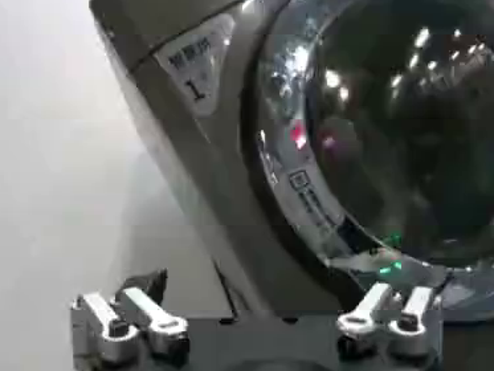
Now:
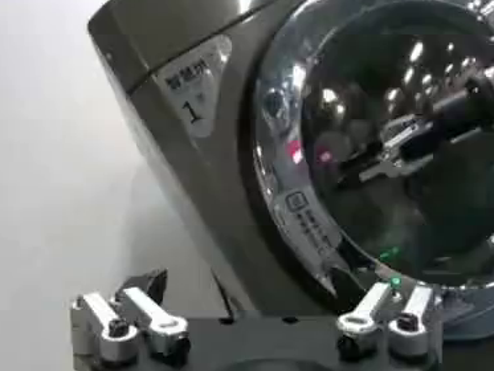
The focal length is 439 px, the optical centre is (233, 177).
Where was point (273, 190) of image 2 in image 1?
[277, 174]
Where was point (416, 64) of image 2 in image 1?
[421, 49]
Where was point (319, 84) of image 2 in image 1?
[323, 66]
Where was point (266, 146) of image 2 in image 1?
[269, 130]
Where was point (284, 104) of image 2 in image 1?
[287, 86]
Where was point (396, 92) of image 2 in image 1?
[401, 77]
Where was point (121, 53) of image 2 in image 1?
[123, 30]
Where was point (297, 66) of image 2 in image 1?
[301, 47]
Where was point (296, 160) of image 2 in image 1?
[299, 145]
